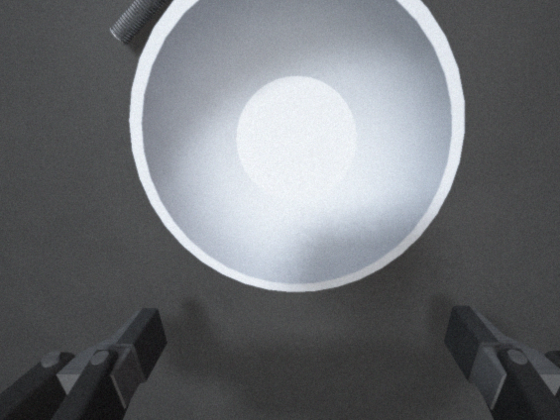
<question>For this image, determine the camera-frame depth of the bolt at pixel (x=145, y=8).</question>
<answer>3.5 in.</answer>
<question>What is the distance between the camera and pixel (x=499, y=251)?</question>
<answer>4.5 in.</answer>
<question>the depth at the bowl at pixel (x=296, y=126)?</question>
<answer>3.9 in.</answer>
